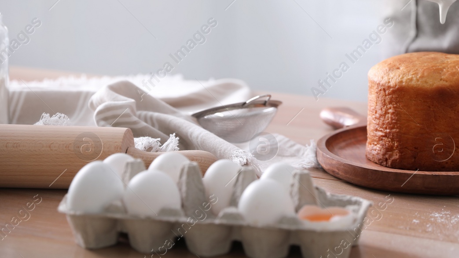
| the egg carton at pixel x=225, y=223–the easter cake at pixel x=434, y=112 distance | 28.7 cm |
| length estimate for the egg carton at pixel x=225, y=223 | 26.3 cm |
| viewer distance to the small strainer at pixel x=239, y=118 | 110.2 cm |
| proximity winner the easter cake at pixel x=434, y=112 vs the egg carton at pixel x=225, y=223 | the egg carton |
